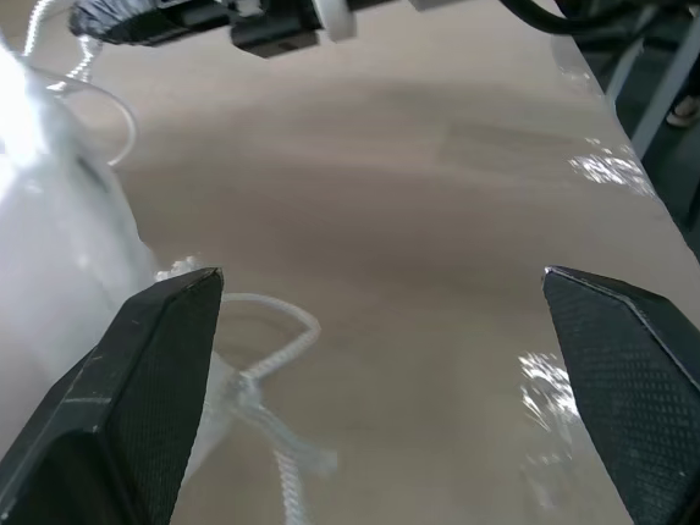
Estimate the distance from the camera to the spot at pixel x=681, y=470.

63 mm

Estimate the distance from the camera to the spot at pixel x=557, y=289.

99 mm

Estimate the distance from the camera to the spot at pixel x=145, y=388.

64 mm

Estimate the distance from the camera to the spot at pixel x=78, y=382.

61 mm

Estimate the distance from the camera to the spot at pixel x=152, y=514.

65 mm

